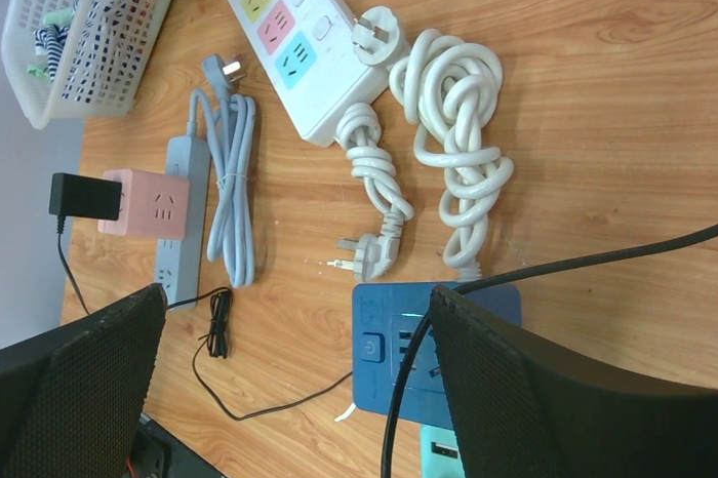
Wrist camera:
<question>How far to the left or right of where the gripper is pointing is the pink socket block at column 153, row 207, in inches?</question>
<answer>5 in to the left</answer>
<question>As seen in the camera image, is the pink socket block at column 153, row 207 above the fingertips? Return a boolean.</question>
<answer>True</answer>
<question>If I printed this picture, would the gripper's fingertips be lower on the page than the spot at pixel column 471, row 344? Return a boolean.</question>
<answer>False</answer>
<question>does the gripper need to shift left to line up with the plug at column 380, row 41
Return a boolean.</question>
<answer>False</answer>
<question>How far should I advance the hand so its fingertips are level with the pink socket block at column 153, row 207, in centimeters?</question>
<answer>20 cm</answer>
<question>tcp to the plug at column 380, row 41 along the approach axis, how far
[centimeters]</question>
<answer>19 cm</answer>
